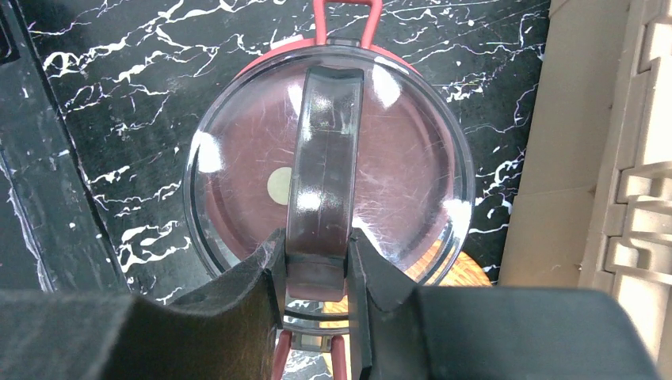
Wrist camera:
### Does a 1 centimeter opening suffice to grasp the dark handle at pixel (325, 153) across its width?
no

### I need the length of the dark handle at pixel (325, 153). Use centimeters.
9 centimeters

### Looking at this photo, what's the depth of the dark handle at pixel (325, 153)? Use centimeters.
13 centimeters

